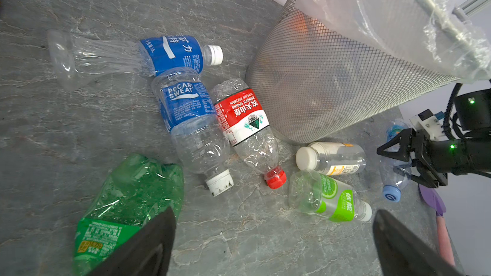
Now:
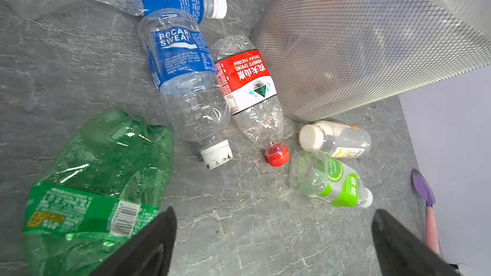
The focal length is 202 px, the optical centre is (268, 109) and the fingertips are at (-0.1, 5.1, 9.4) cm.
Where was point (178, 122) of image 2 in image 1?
[186, 158]
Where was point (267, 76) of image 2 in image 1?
[260, 110]
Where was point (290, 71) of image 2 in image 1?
[282, 101]
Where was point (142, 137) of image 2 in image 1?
[158, 175]
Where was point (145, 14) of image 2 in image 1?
[157, 74]
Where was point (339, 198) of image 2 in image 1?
[335, 213]
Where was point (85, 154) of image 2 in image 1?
[115, 192]
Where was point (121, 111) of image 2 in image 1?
[141, 155]
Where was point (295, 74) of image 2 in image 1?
[286, 103]
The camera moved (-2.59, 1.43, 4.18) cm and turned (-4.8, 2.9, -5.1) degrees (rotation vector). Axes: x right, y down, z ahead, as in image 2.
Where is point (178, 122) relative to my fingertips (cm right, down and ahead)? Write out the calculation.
Match in image 1: (186, 158)
Lens distortion: small, but non-square pixels can throw off triangulation
Depth by eye ≈ 20.2 cm
Right of the camera = (x − centre x) × depth ÷ focal length = (178 − 268) × 20.2 ÷ 202 = -9.0 cm
Down from the camera = (y − centre y) × depth ÷ focal length = (122 − 109) × 20.2 ÷ 202 = 1.3 cm
Offset = (right, down, depth) − fingertips = (-9.0, 1.3, 20.2) − (-0.1, 5.1, 9.4) = (-8.9, -3.8, 10.8) cm
Between the fingers? no
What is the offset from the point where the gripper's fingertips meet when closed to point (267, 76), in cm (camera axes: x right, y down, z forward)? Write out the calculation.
Match in image 1: (260, 110)
Lens distortion: small
With the camera's turn undone = (260, 110) rotated by (4.8, -2.9, 5.1) degrees = (250, 92)
Shift in x = 250 − 267 = -17 px
Pixels from centre = 250 − 268 = -18 px
Depth = (focal length × move right − pixels from centre × move ahead) ÷ shift = (202 × (-2.59) − (-18) × 4.18) ÷ (-17) = (-523.18 − (-75.24)) ÷ (-17) = -447.94 ÷ (-17) = 26.3 cm
Right of the camera ≈ -0.1 cm
Down from the camera ≈ -4.0 cm
Offset = (right, down, depth) − fingertips = (-0.1, -4.0, 26.3) − (-0.1, 5.1, 9.4) = (0.0, -9.1, 16.9) cm
Between the fingers? no
